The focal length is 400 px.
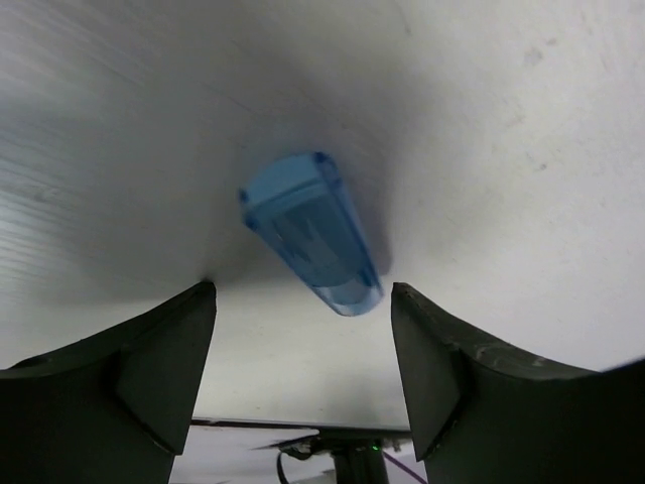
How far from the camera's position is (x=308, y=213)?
0.108 metres

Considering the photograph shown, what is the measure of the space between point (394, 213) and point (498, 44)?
0.056 metres

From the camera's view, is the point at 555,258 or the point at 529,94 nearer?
the point at 529,94

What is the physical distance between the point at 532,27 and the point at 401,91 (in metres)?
0.029

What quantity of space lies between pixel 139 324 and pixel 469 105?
9.8cm

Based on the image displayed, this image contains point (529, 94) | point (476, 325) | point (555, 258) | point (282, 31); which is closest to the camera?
point (282, 31)

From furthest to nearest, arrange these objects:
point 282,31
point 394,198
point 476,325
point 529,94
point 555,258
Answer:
point 476,325, point 555,258, point 394,198, point 529,94, point 282,31

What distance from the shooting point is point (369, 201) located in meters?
0.121

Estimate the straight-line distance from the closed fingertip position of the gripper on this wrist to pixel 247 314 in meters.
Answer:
0.036

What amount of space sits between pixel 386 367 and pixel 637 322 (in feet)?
0.565

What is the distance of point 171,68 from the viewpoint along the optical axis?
7.8cm

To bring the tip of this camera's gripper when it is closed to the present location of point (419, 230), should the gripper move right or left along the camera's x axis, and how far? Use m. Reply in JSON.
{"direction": "right", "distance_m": 0.042}

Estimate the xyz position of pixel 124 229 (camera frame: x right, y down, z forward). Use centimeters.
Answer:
(-5.6, -0.5, 11.6)

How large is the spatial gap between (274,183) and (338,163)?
1.8cm

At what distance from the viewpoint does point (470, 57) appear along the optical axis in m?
0.086

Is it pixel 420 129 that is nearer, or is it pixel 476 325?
pixel 420 129

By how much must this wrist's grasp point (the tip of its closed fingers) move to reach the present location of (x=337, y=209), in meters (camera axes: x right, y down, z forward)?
(0.012, -0.027, -0.039)

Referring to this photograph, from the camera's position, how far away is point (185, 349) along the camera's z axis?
4.60 inches

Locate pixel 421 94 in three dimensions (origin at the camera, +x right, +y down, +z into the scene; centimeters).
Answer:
(2.5, -3.5, 9.2)

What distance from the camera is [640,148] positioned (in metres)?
0.119

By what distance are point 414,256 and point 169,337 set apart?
9.3 centimetres

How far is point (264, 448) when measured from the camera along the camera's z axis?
1.549ft

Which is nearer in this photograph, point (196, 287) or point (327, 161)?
point (327, 161)

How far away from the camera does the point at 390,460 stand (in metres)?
0.664

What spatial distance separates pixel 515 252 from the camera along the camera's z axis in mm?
161

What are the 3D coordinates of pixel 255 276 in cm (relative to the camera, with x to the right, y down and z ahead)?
(-2.2, 1.1, 14.7)

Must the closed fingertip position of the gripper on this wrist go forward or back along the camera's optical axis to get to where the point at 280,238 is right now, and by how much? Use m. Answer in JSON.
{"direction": "back", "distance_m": 0.034}
